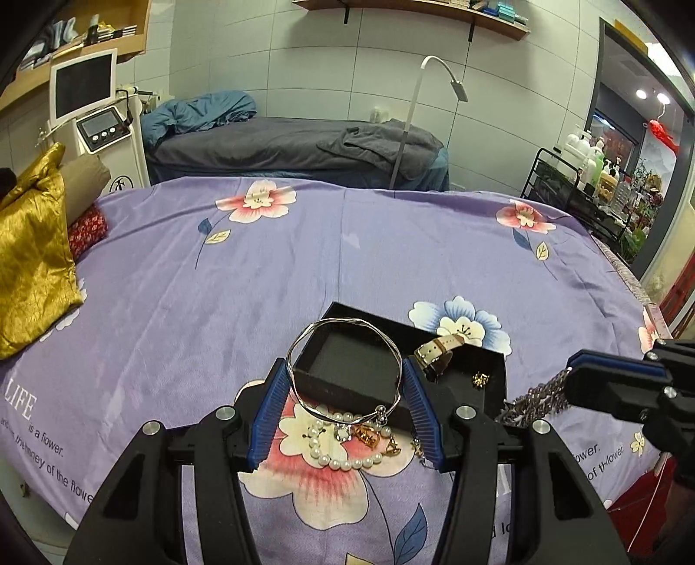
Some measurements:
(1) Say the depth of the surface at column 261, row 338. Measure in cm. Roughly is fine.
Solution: 28 centimeters.
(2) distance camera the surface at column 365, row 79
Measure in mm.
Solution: 1112 millimeters.
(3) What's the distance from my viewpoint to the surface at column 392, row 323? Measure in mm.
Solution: 269 millimeters.
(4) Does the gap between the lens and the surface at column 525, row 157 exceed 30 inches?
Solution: Yes.
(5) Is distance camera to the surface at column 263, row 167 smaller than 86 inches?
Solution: Yes.
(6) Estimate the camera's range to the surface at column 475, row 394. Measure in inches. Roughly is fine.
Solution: 10 inches.
